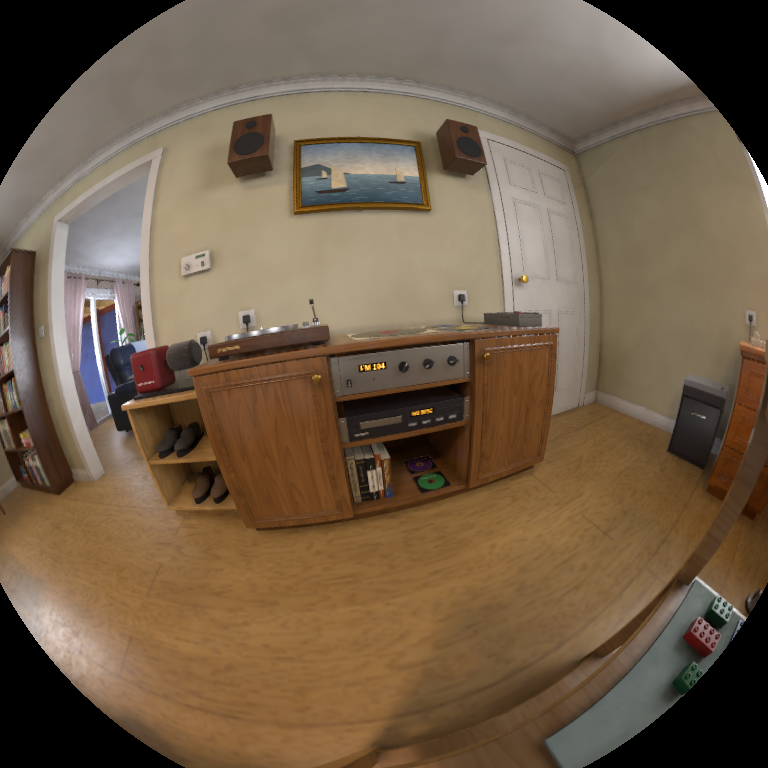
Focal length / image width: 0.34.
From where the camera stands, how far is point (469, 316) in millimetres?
1361

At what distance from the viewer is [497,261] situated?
51.91 inches

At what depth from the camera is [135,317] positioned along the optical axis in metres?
3.09

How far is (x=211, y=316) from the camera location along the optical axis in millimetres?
1061

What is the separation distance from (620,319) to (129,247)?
5.61 metres

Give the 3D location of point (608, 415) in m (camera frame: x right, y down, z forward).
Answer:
(1.786, 0.251, 1.522)

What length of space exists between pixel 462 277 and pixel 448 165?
25.81 inches

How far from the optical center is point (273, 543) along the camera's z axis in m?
0.84

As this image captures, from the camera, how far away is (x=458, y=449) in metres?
1.07

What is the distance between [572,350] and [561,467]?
0.98 meters

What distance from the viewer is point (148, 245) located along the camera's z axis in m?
0.84

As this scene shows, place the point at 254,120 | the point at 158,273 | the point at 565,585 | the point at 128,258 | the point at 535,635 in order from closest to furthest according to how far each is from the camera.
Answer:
the point at 535,635
the point at 565,585
the point at 254,120
the point at 158,273
the point at 128,258

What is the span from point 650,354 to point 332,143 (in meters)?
2.50

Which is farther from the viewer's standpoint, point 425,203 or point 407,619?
point 425,203

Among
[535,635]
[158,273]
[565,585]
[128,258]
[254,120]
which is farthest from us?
[128,258]

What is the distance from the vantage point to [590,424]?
1.46m

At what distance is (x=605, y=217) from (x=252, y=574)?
3.12m

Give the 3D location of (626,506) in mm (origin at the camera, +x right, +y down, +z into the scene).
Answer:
(1072, 541, 701)

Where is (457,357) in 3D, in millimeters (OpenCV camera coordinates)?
(254, -92, 875)

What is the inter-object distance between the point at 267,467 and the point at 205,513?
608 millimetres

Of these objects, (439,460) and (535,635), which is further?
(439,460)

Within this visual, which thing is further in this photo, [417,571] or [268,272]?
[268,272]

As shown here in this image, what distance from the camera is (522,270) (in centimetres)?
135.5
